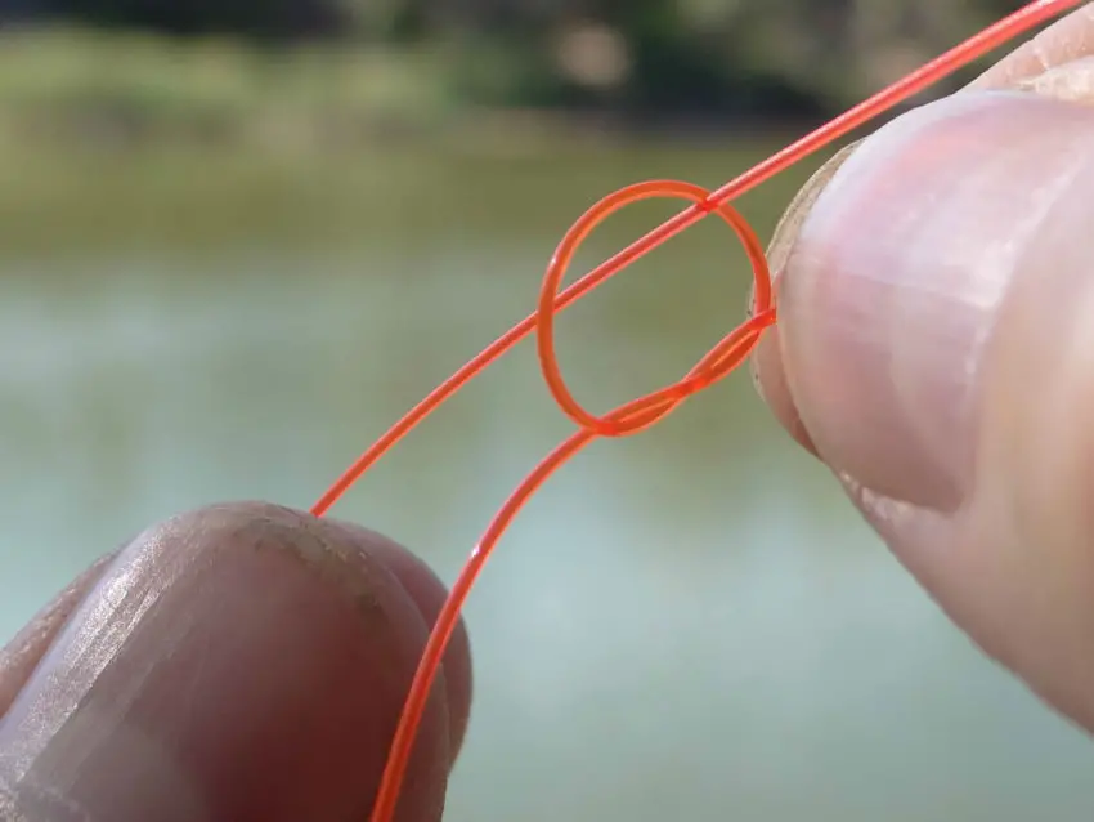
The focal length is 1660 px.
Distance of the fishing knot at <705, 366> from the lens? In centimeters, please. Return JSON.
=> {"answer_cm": 8.0}
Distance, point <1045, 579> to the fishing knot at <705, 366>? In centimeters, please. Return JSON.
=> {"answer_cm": 2.2}
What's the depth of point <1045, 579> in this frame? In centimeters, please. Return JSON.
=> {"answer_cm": 6.4}
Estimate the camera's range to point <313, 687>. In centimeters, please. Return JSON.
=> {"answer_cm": 7.4}
